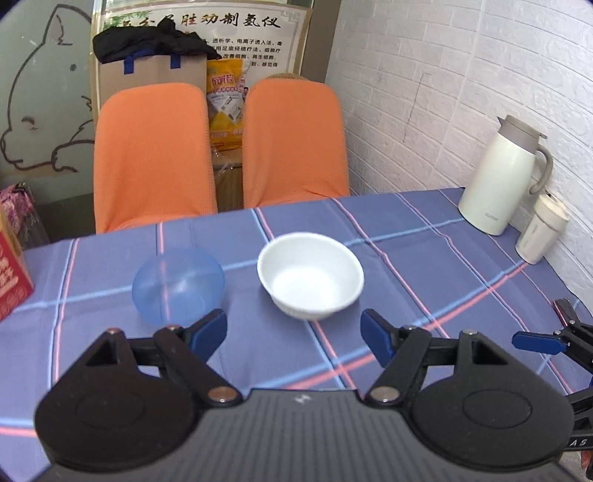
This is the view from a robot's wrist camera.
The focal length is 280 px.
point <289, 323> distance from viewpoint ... 11.7in
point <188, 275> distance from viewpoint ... 12.5in
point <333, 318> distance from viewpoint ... 12.2in
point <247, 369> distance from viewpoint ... 9.7in
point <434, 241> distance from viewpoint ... 18.1in
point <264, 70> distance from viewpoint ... 42.3in
